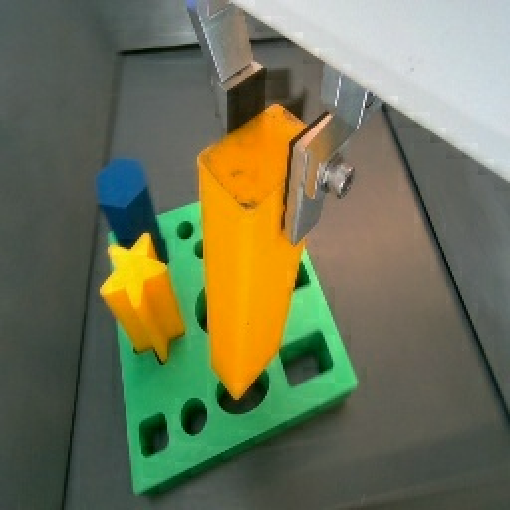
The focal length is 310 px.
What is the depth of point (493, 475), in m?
0.33
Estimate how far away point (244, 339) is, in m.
0.19
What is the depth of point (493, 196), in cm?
41.5
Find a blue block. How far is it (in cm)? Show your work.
Pixel: (120, 186)
Opposite edges: (109, 219), (153, 207)
Span in the image = sqrt((153 - 109)^2 + (219 - 207)^2) = 46 px
Physical span ≈ 4.2 cm
Distance = focal length * physical span / span in the image = 310 * 4.2 / 46 = 28.3 cm
